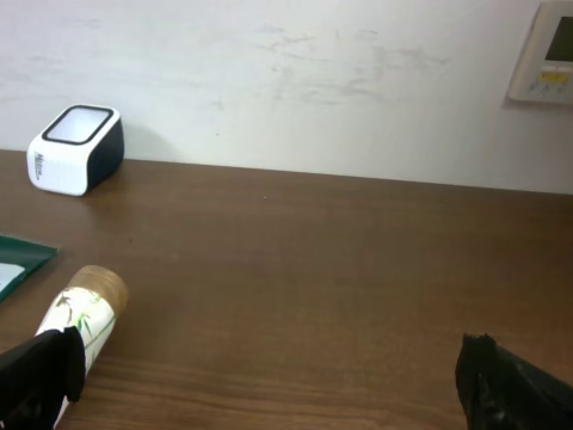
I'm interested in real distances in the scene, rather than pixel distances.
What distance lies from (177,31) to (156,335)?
0.419 metres

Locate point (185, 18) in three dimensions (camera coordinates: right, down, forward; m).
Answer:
(-0.139, -0.270, 0.521)

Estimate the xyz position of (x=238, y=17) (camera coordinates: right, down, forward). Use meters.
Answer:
(-0.066, -0.269, 0.521)

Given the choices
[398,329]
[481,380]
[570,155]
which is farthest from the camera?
[570,155]

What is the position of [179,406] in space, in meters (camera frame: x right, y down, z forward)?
(-0.073, 0.131, 0.260)

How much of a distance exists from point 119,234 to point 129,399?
0.709 ft

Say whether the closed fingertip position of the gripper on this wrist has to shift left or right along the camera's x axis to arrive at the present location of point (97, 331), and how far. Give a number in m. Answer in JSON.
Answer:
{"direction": "left", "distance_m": 0.130}

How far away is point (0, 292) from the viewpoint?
12.44 inches

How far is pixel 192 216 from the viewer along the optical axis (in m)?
0.479

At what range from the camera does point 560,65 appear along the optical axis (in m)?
0.554

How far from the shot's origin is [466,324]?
14.31 inches

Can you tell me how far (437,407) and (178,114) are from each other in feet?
1.650

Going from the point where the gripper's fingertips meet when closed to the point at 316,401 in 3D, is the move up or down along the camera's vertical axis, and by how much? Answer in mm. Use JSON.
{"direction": "down", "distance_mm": 98}

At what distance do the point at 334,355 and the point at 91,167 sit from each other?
0.384 meters

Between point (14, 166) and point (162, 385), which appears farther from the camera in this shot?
point (14, 166)

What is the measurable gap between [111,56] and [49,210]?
0.798 feet

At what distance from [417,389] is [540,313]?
0.178 metres

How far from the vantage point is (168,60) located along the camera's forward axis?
21.51 inches

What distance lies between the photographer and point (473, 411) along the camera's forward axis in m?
0.091

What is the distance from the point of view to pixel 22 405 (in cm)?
7.5

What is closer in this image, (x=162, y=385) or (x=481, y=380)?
(x=481, y=380)

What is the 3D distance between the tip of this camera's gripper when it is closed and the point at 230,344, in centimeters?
23.1

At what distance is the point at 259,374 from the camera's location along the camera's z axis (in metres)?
0.289

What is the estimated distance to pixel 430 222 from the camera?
528 mm

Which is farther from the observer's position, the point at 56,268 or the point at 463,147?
the point at 463,147

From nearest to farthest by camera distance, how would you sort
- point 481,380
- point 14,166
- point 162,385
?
point 481,380 → point 162,385 → point 14,166

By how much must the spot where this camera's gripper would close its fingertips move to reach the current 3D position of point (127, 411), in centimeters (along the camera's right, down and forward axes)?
(-10.0, 9.7, 15.7)
